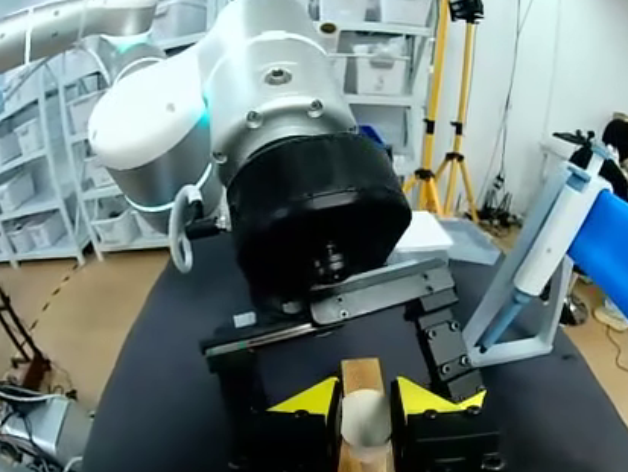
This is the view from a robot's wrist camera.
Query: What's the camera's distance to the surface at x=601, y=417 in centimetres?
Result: 22.8 cm
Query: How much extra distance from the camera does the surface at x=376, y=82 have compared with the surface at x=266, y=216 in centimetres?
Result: 147.1 cm
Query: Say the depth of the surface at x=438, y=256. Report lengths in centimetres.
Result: 50.6 cm
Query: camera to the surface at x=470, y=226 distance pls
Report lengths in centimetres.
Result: 61.3 cm
